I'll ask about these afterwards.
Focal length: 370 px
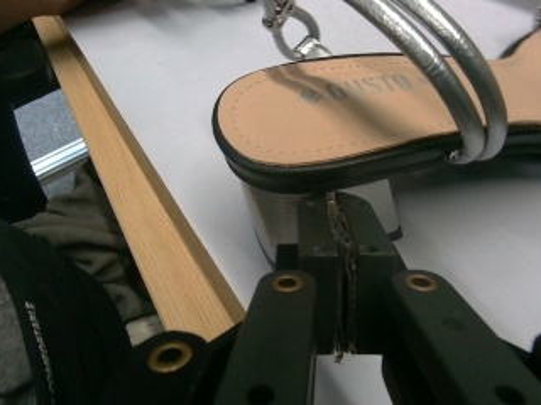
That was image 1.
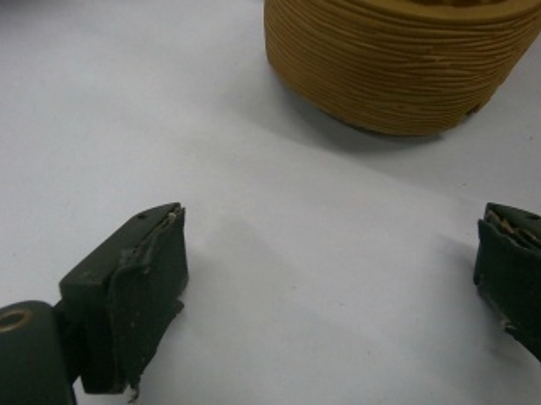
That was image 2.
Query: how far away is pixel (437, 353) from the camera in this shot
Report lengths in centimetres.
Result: 9.0 cm
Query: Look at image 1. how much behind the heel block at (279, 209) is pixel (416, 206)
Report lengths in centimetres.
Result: 3.6 cm
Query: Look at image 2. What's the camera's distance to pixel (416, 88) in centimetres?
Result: 9.8 cm
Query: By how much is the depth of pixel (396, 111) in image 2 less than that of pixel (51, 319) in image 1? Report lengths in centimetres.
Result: 10.6 cm
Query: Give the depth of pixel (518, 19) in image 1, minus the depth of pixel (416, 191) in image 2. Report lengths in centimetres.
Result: 8.8 cm
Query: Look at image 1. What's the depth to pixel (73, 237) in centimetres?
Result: 29.2 cm
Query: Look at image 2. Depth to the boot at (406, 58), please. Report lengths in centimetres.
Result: 9.2 cm
